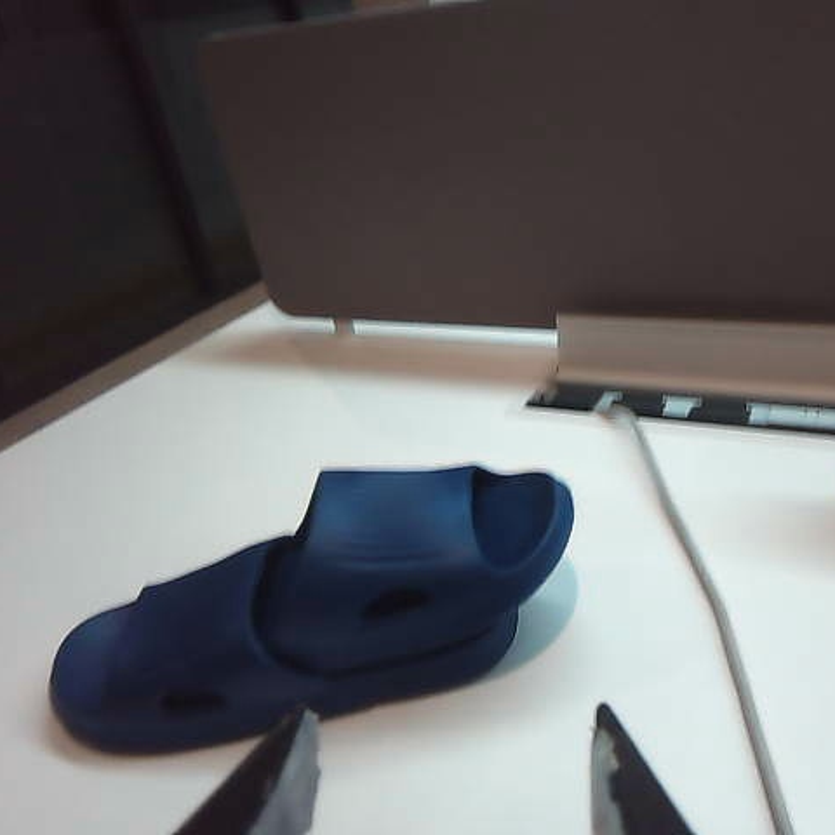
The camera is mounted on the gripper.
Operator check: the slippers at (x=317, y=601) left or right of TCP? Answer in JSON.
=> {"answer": "left"}
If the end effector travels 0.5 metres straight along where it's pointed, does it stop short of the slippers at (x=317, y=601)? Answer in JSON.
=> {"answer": false}
